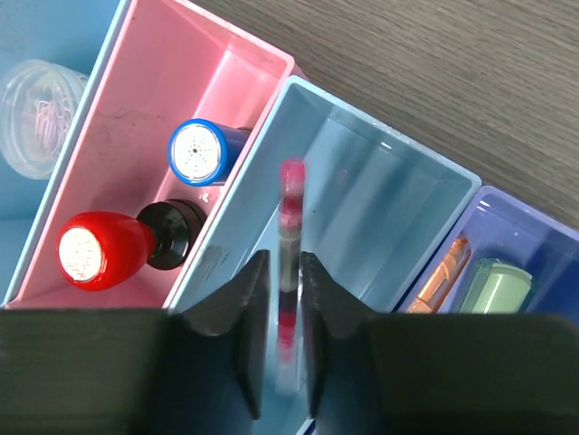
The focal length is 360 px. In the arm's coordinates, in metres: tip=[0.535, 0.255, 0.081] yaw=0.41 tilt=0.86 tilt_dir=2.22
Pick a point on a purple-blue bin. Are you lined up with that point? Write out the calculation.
Purple-blue bin: pixel (534, 213)
Spot straight below the gripper: (284, 259)
Gap right in the picture ~ 0.084 m
Gap up in the picture ~ 0.022 m
Picture right, in the arm's axes = (cos(yaw), sin(yaw)) = (cos(0.41), sin(0.41)) = (0.917, 0.399)
Picture up, in the arm's axes = (-sin(yaw), cos(yaw)) = (-0.399, 0.917)
Move = gap right * picture right + gap up * picture up = 0.084 * (0.917, 0.399) + 0.022 * (-0.399, 0.917) = (0.068, 0.054) m
Goal = tip + move = (0.535, 0.255) + (0.068, 0.054) = (0.603, 0.309) m
Distance to move = sqrt(0.068**2 + 0.054**2) = 0.087 m
Lined up (within 0.02 m)? 0.087 >= 0.02, so no
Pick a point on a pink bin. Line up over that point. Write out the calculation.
Pink bin: pixel (136, 54)
Spot straight below the gripper: (284, 259)
Gap right in the picture ~ -0.064 m
Gap up in the picture ~ 0.088 m
Picture right, in the arm's axes = (cos(yaw), sin(yaw)) = (cos(0.41), sin(0.41)) = (0.917, 0.399)
Picture up, in the arm's axes = (-sin(yaw), cos(yaw)) = (-0.399, 0.917)
Move = gap right * picture right + gap up * picture up = -0.064 * (0.917, 0.399) + 0.088 * (-0.399, 0.917) = (-0.094, 0.055) m
Goal = tip + move = (0.535, 0.255) + (-0.094, 0.055) = (0.441, 0.310) m
Distance to move = sqrt((-0.094)**2 + 0.055**2) = 0.109 m
Lined up before moving (within 0.02 m)? 0.109 >= 0.02, so no
